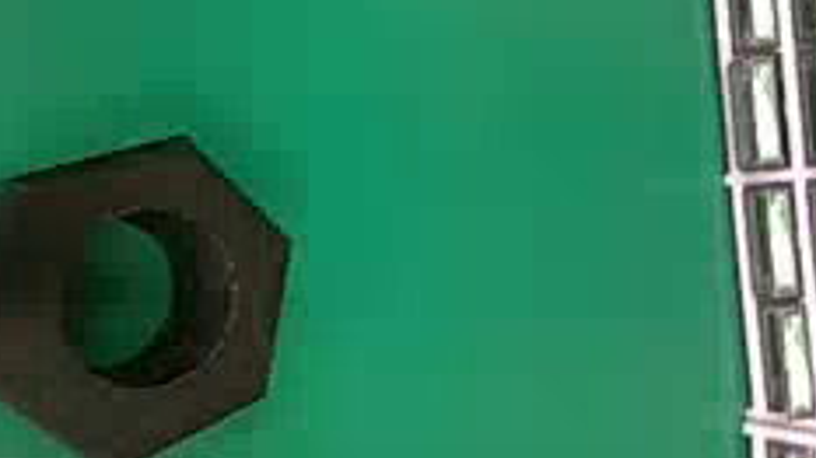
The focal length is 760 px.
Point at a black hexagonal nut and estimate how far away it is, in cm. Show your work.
Location: (120, 414)
Opposite edges: (35, 419), (210, 166)
Apparent span = √((210 − 35)² + (419 − 166)²) = 308 px
Real span ≈ 8.2 cm
Distance from the camera = focal length × real span ÷ apparent span = 760 × 8.2 ÷ 308 = 20.2 cm
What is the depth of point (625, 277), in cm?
43.6
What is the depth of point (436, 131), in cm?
35.1
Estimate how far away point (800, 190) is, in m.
0.476
